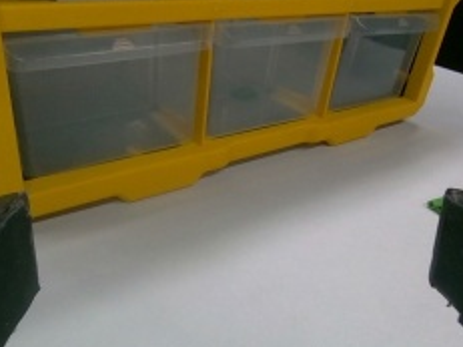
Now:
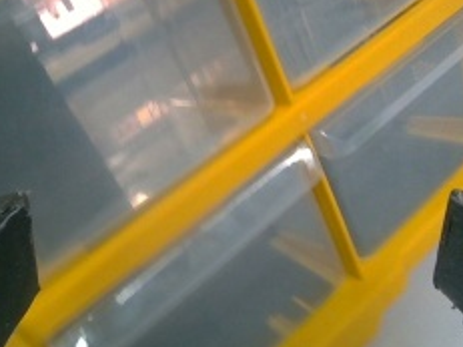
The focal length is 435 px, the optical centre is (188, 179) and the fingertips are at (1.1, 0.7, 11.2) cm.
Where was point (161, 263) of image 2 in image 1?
[90, 34]
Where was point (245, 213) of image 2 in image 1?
[155, 39]
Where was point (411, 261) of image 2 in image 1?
[233, 153]
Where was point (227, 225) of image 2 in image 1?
[142, 37]
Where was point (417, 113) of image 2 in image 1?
[281, 84]
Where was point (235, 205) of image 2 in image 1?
[151, 31]
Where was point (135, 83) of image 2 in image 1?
out of view
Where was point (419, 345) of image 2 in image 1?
[213, 196]
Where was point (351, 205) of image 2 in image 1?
[217, 94]
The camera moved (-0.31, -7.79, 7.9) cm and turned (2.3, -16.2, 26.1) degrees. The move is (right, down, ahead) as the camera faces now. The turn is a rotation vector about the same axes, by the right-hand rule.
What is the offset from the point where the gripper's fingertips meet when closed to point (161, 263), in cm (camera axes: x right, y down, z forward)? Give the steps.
In image 1: (90, 34)
Lens distortion: small
Corrected for the turn = (90, 34) rotated by (-2.3, 16.2, -26.1) degrees = (164, 86)
Parallax in y = 86 - 263 = -177 px
Pixels from centre = 86 - 179 = -93 px
Depth = (focal length * move down - pixels from centre * move ahead) / parallax = (435 * (-7.79) - (-93) * 7.9) / (-177) = (-3388.65 - (-734.7)) / (-177) = -2653.95 / (-177) = 15.0 cm
Right of the camera = (x - centre x) * depth / focal length = (161 - 188) * 15.0 / 435 = -0.9 cm
Down from the camera = (y - centre y) * depth / focal length = (263 - 179) * 15.0 / 435 = 2.9 cm
From the fingertips = (right, down, depth) - fingertips = (-0.9, 2.9, 15.0) - (1.1, 0.7, 11.2) = (-2.0, 2.2, 3.8) cm
Between the fingers? no
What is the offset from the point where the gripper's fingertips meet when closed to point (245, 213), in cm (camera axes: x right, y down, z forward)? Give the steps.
In image 1: (155, 39)
Lens distortion: small
Corrected for the turn = (155, 39) rotated by (-2.3, 16.2, -26.1) degrees = (220, 59)
Parallax in y = 59 - 213 = -154 px
Pixels from centre = 59 - 179 = -120 px
Depth = (focal length * move down - pixels from centre * move ahead) / parallax = (435 * (-7.79) - (-120) * 7.9) / (-154) = (-3388.65 - (-948)) / (-154) = -2440.65 / (-154) = 15.8 cm
Right of the camera = (x - centre x) * depth / focal length = (245 - 188) * 15.8 / 435 = 2.1 cm
Down from the camera = (y - centre y) * depth / focal length = (213 - 179) * 15.8 / 435 = 1.2 cm
From the fingertips = (right, down, depth) - fingertips = (2.1, 1.2, 15.8) - (1.1, 0.7, 11.2) = (1.0, 0.5, 4.6) cm
Between the fingers? no
